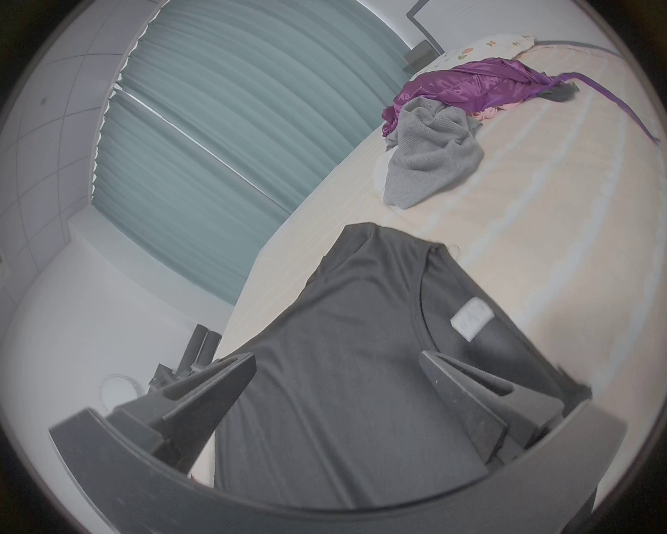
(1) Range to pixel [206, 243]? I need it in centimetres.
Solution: About 174.1 cm
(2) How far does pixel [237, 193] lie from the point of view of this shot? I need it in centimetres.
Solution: About 143.2 cm
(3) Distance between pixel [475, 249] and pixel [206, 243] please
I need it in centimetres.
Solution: About 223.8 cm
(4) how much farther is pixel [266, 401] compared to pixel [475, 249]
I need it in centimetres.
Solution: About 9.8 cm
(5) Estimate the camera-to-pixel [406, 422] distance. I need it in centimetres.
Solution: About 11.0 cm
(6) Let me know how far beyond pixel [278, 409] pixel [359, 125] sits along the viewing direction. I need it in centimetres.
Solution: About 93.7 cm
